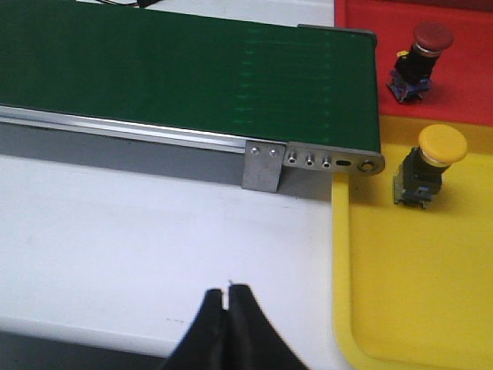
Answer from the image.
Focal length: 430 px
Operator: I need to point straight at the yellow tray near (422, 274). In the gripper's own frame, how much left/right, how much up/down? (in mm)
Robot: Go 161 millimeters right and 114 millimeters down.
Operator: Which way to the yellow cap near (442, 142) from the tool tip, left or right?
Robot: Right for the yellow cap near (442, 142).
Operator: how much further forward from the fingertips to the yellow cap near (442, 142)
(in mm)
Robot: About 244 millimeters along the axis.
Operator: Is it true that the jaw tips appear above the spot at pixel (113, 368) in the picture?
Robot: Yes.
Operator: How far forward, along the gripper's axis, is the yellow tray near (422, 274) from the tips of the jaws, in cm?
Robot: Approx. 22.4 centimeters.
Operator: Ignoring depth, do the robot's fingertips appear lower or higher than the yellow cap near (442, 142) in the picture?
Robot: In the picture, the robot's fingertips appear lower than the yellow cap near (442, 142).
